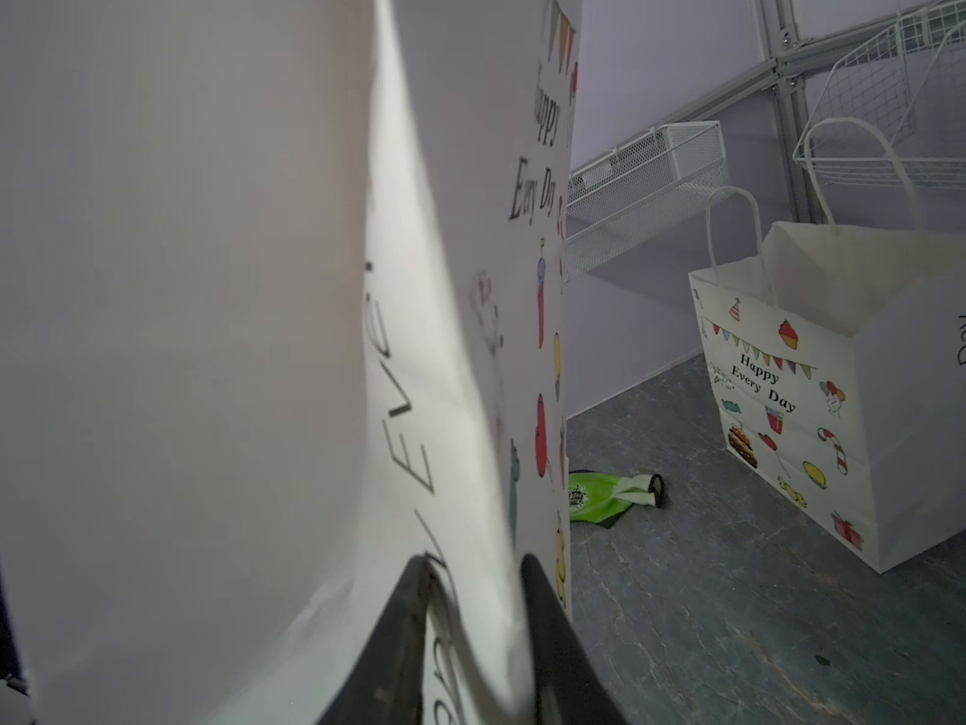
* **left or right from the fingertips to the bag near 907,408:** right
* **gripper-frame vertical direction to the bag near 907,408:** down
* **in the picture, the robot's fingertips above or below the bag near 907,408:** below
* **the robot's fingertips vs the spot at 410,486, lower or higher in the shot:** lower
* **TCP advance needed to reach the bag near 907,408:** 8.8 in
